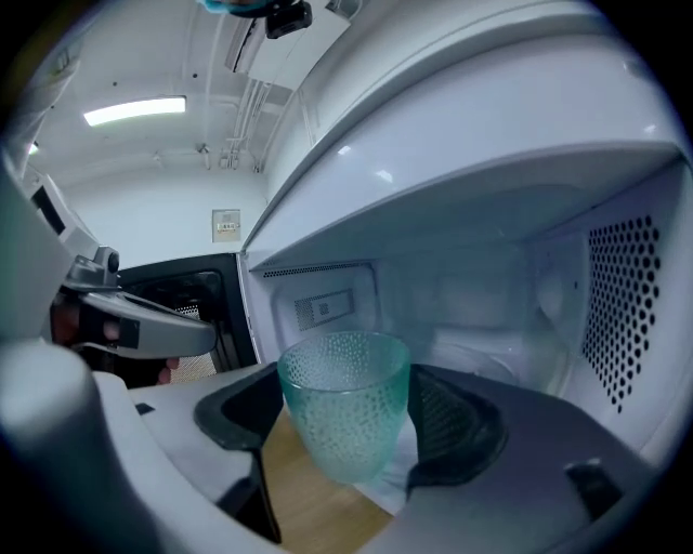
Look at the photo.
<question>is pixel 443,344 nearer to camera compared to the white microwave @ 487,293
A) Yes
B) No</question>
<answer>B</answer>
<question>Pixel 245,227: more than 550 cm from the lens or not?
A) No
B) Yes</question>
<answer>A</answer>
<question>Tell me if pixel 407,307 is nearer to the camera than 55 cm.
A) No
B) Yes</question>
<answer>B</answer>
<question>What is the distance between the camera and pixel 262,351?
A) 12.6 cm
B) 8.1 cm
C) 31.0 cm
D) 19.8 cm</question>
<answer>D</answer>
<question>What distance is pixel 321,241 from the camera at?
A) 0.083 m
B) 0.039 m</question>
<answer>A</answer>
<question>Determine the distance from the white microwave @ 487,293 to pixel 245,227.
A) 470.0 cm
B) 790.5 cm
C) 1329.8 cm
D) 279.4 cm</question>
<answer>D</answer>
